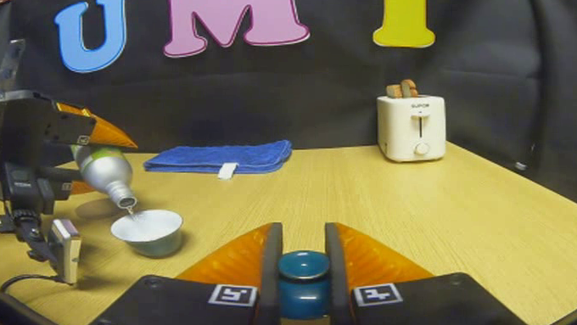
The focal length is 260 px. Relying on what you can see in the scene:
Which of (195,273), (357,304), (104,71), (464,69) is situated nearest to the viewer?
(357,304)

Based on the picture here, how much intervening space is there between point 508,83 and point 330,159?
557mm

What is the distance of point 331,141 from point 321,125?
5.7 centimetres

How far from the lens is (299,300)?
0.091 meters

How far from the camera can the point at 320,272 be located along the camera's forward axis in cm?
10.0

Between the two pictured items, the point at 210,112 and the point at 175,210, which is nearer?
the point at 175,210

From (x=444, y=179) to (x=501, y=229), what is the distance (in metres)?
0.184

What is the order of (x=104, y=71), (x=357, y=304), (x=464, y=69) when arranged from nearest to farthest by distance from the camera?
1. (x=357, y=304)
2. (x=464, y=69)
3. (x=104, y=71)

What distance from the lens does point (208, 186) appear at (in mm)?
461

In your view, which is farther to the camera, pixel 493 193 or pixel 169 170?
pixel 169 170

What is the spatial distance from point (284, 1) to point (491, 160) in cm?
74.5

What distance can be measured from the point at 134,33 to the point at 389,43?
0.661 m

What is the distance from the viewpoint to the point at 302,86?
582 millimetres

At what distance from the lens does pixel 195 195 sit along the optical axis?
42.3 centimetres

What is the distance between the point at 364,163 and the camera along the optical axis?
1.683 ft

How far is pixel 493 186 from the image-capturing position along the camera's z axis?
0.309 metres

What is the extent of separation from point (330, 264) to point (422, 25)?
24.49 inches

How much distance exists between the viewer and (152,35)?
0.506 metres

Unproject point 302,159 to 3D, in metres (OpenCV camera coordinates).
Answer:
(0.031, -0.009, 0.583)

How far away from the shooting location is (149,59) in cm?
54.7

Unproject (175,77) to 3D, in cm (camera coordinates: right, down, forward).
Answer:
(-29.5, -23.9, 57.7)

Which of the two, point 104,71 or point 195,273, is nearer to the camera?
point 195,273

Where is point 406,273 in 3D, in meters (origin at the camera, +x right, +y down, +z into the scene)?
(0.046, 0.052, 0.085)
